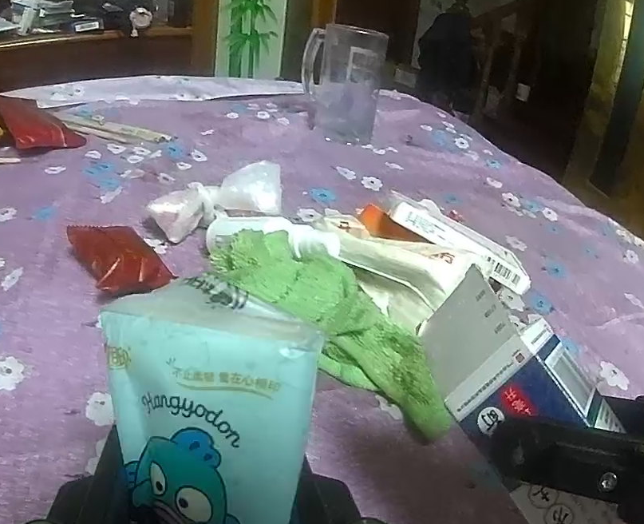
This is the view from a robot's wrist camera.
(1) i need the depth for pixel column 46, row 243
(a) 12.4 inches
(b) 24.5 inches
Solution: (a) 12.4 inches
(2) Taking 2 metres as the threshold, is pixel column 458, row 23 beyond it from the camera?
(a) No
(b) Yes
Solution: (b) Yes
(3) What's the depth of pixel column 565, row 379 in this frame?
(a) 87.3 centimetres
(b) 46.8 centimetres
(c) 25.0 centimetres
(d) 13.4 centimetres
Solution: (d) 13.4 centimetres
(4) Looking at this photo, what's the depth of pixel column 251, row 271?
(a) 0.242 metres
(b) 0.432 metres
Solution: (a) 0.242 metres
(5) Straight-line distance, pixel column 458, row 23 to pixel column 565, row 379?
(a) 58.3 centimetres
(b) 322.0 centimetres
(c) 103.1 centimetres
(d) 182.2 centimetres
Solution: (b) 322.0 centimetres
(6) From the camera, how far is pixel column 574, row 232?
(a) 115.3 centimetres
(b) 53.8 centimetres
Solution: (b) 53.8 centimetres
